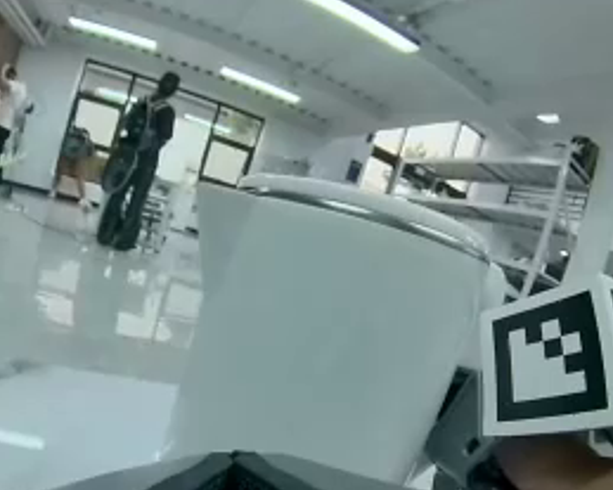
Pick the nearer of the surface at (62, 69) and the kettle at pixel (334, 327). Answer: kettle at pixel (334, 327)
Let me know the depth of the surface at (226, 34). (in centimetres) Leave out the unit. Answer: 435
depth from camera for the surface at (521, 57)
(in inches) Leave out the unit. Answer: 124
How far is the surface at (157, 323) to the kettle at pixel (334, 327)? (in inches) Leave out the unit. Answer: 82
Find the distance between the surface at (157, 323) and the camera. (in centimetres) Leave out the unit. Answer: 197
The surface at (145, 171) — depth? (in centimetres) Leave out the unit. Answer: 310
